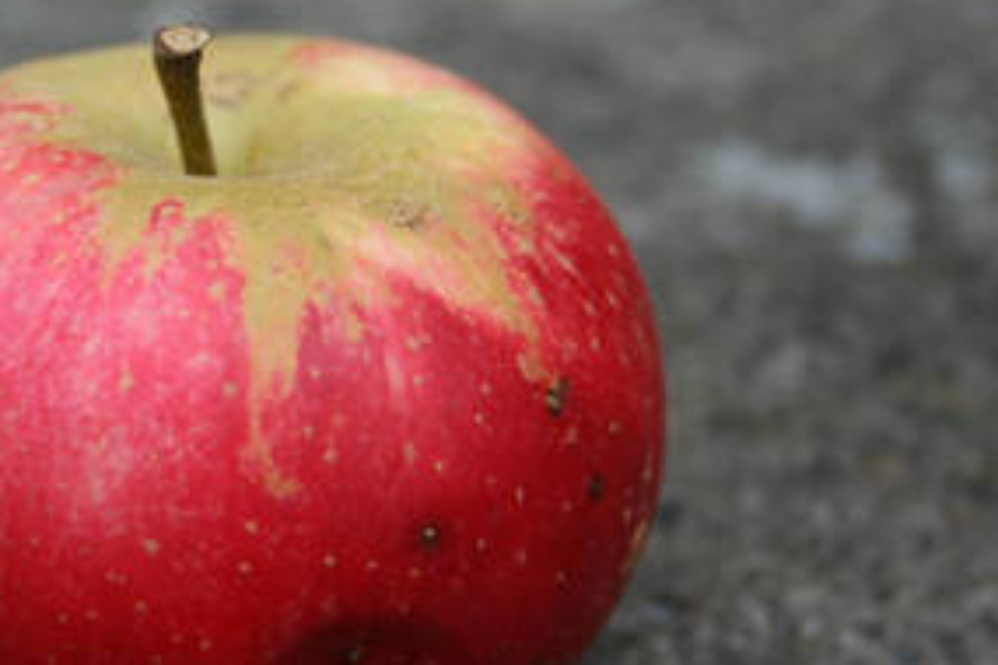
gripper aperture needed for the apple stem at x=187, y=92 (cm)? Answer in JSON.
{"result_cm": 0.3}
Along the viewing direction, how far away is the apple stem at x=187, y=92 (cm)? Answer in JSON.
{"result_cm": 22.1}
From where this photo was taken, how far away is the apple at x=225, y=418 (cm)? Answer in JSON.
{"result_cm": 20.6}
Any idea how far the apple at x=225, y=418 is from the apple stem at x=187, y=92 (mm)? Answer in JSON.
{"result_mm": 32}
